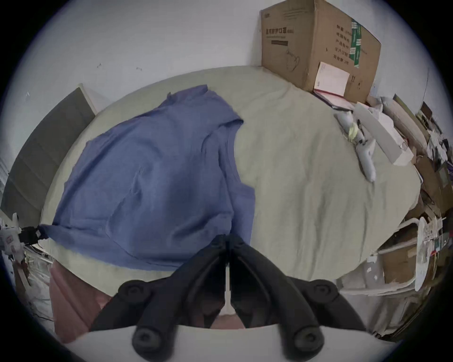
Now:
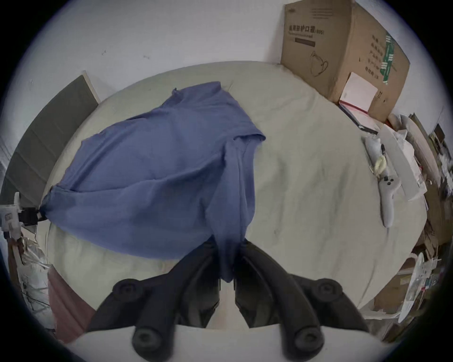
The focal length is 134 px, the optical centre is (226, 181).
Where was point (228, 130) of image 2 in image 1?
[215, 115]
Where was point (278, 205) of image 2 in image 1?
[257, 159]
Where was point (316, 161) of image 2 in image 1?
[287, 130]
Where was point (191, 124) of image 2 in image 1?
[185, 115]
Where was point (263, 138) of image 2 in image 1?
[242, 121]
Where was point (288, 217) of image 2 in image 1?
[266, 166]
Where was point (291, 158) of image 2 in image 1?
[266, 129]
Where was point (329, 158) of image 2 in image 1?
[300, 128]
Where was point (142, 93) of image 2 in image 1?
[139, 100]
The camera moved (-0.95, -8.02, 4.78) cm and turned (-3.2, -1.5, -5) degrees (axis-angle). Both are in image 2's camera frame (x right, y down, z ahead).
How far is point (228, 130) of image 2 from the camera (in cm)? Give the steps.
Same point in image 1: (215, 115)
Lens distortion: too large to triangulate
Depth: about 24.3 cm
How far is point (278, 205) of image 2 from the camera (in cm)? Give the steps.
Same point in image 1: (257, 159)
Lens distortion: small
Without the rotation = (257, 159) rotated by (3.2, 1.5, 5) degrees = (263, 154)
Parallax in y = 154 - 205 = -51 px
Pixels from centre = 154 - 181 = -27 px
Depth = (focal length * move down - pixels from centre * move ahead) / parallax = (134 * (-8.02) - (-27) * 4.78) / (-51) = (-1074.68 - (-129.06)) / (-51) = -945.62 / (-51) = 18.5 cm
